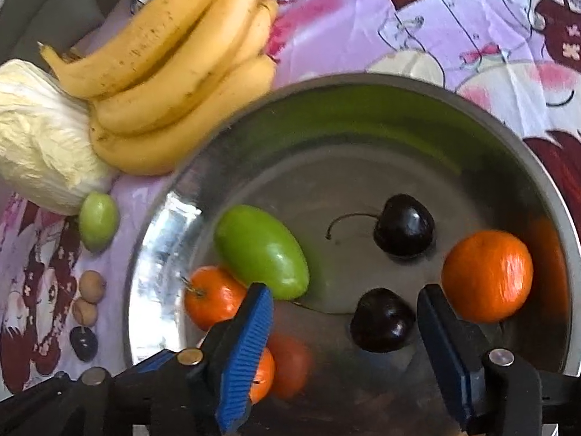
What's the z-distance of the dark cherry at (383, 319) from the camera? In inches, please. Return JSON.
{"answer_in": 5.3}
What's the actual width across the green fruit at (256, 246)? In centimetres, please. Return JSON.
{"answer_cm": 3.5}
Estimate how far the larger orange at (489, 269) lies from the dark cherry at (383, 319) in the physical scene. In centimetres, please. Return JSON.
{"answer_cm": 4.8}
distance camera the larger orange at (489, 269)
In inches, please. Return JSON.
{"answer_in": 4.5}
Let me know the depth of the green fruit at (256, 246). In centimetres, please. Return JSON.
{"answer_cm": 15.5}
